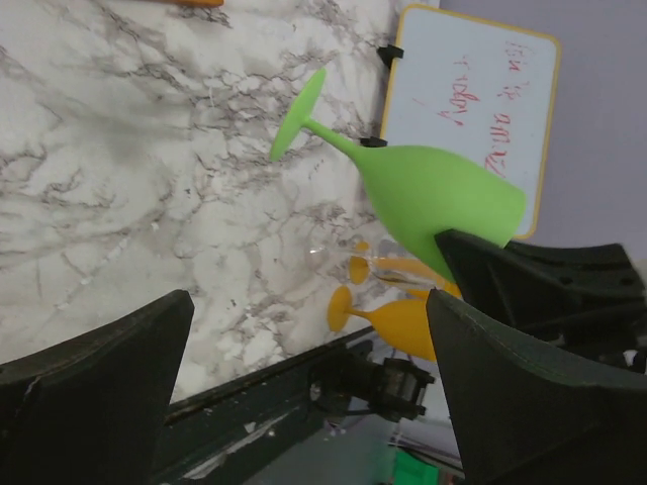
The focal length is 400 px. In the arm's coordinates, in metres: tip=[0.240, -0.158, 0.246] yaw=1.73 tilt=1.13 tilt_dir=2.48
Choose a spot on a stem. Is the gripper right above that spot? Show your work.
Stem: pixel (340, 141)
Where the gripper would land: (36, 237)
Gap right in the image: about 0.138 m
Gap up in the image: about 0.066 m
Image right, in the arm's axes = (cos(yaw), sin(yaw)) = (cos(1.73), sin(1.73)) = (-0.159, 0.987)
Image up, in the arm's axes = (-sin(yaw), cos(yaw)) = (-0.987, -0.159)
Move = gap right * image right + gap up * image up = 0.138 * (-0.159, 0.987) + 0.066 * (-0.987, -0.159) = (-0.087, 0.126) m
New position = tip + move = (0.240, -0.158) + (-0.087, 0.126) = (0.153, -0.032) m
Length of the move = sqrt((-0.087)^2 + 0.126^2) = 0.153 m
Lined up (within 0.02 m)? 0.153 >= 0.02, so no
